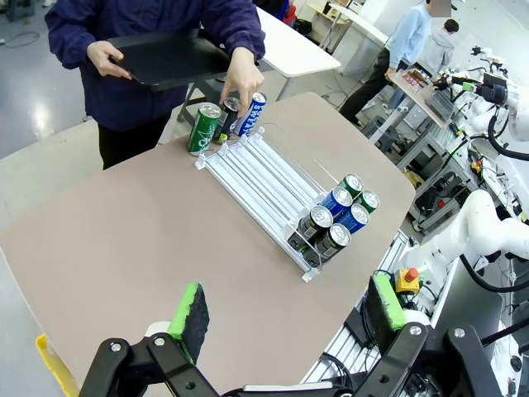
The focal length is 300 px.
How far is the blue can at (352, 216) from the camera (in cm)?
65.2
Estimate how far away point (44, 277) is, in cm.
41.9
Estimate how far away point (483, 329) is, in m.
0.902
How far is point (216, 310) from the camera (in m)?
0.527
